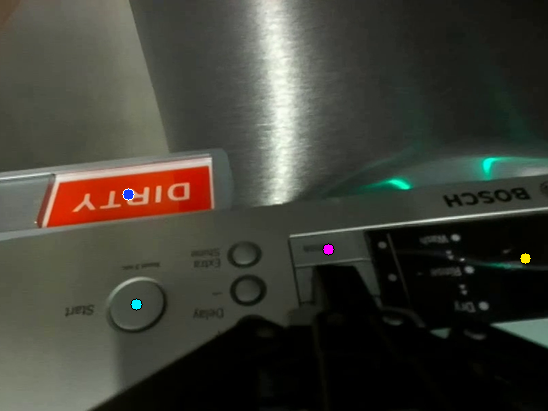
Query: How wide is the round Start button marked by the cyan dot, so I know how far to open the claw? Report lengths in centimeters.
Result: 2.3 centimetres
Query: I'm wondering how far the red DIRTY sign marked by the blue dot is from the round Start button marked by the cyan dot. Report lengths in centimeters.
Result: 7.2 centimetres
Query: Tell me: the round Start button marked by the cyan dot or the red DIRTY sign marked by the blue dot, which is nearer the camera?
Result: the round Start button
